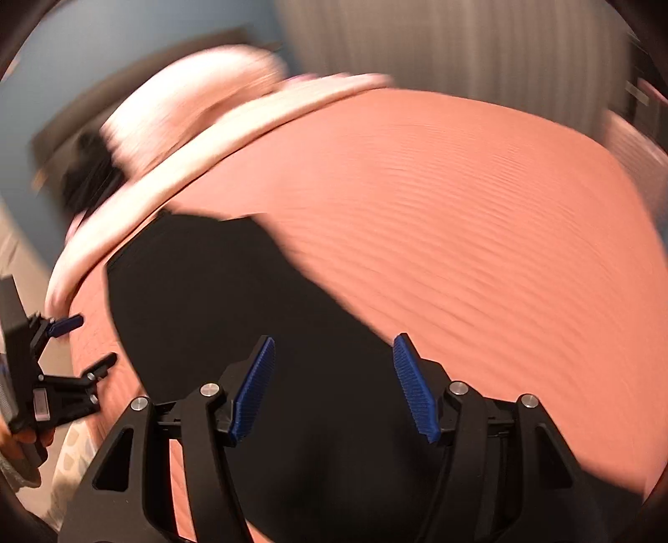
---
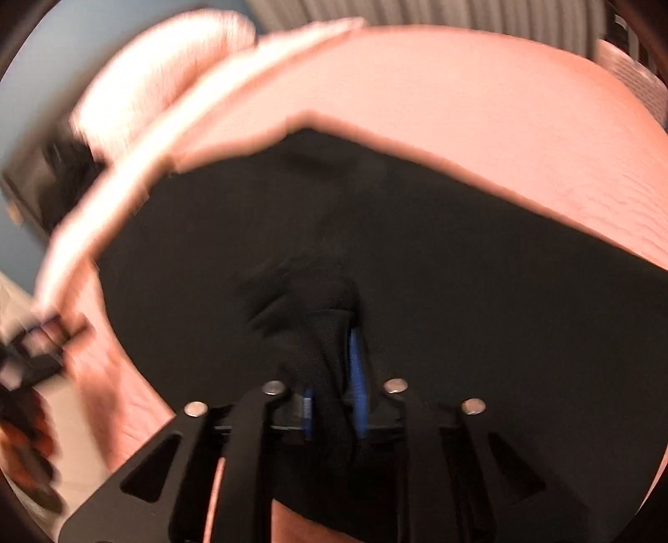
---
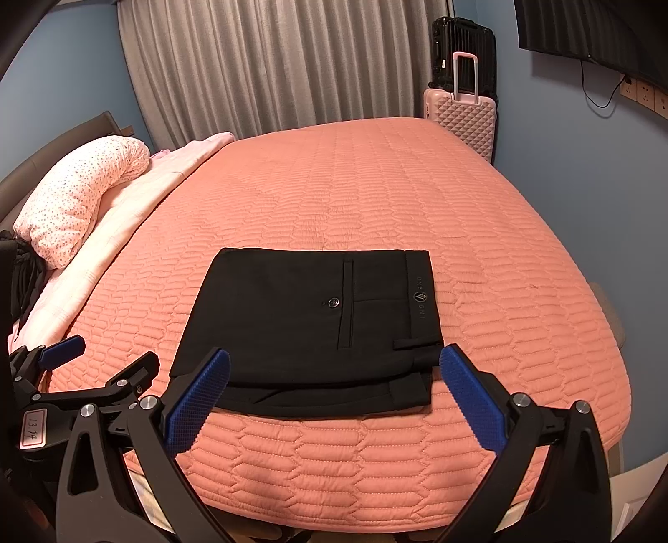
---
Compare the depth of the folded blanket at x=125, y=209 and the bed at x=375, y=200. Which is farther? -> folded blanket
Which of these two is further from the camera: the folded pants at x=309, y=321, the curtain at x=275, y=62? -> curtain
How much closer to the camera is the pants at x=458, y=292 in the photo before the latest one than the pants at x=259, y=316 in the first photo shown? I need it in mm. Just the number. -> 140
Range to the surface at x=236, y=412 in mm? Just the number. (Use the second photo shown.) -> 68
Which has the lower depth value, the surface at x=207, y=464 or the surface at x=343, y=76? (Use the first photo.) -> surface at x=207, y=464
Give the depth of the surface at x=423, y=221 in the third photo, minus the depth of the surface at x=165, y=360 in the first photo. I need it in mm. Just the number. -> 205
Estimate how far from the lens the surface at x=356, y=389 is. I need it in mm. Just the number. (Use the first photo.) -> 191
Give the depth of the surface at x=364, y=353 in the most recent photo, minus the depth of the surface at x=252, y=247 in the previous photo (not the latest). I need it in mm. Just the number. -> 86
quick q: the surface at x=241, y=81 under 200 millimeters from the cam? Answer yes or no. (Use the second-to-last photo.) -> No
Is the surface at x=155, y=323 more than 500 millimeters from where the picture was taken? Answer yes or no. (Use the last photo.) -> No
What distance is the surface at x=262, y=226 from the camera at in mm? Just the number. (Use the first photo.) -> 378
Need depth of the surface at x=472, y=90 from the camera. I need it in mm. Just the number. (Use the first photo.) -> 1008
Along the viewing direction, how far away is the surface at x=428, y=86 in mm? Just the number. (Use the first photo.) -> 1190
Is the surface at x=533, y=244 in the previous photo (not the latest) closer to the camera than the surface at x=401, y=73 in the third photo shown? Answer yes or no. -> Yes
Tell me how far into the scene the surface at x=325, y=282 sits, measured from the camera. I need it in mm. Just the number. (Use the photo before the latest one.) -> 147
